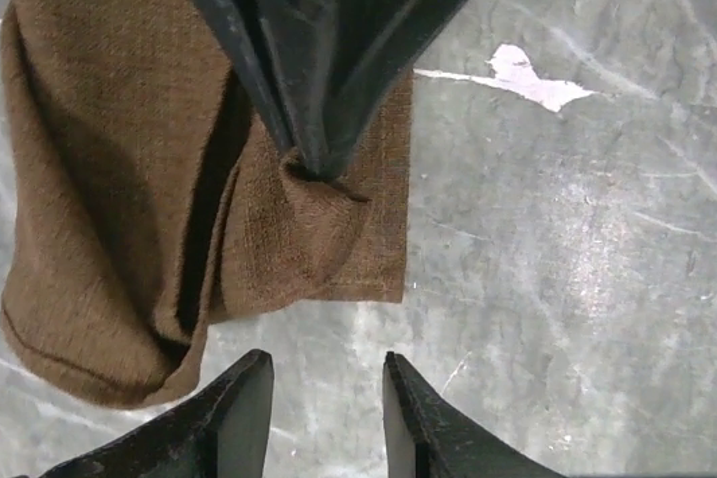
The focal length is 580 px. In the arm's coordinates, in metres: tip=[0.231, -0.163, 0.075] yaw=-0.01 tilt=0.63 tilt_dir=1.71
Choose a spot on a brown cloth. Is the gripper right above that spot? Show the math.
Brown cloth: at (178, 234)
Going straight down, the gripper lands at: (353, 294)
Gap right in the image ≈ -0.057 m
Gap up in the image ≈ 0.023 m
Image right, in the arm's axes = (cos(yaw), sin(yaw)) = (cos(-0.01), sin(-0.01)) = (1.000, -0.010)
Image up, in the arm's axes = (-sin(yaw), cos(yaw)) = (0.010, 1.000)
Move = gap right × image right + gap up × image up = -0.057 × (1.000, -0.010) + 0.023 × (0.010, 1.000) = (-0.057, 0.024) m
New position = tip + move = (0.231, -0.163) + (-0.057, 0.024) = (0.174, -0.139) m
Length of the move = √((-0.057)² + 0.024²) = 0.062 m
Lined up (within 0.02 m)? 0.062 ≥ 0.02, so no
